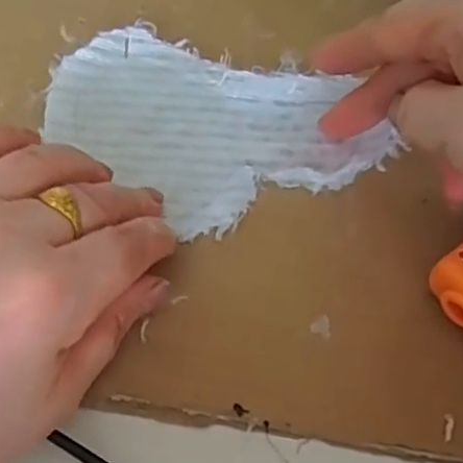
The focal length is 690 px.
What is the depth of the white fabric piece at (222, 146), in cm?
28.5
